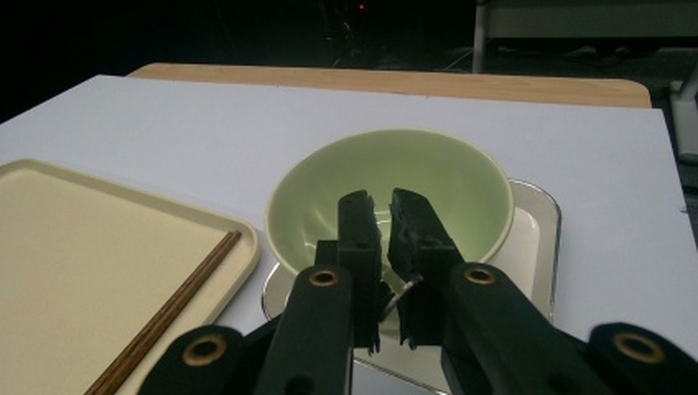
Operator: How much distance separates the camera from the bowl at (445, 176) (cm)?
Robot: 21.6 centimetres
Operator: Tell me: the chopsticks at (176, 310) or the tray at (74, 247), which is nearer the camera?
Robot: The chopsticks
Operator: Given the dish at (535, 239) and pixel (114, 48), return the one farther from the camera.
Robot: Pixel (114, 48)
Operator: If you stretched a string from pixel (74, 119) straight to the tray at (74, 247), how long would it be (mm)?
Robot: 302 millimetres
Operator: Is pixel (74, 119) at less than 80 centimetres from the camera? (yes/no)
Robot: Yes
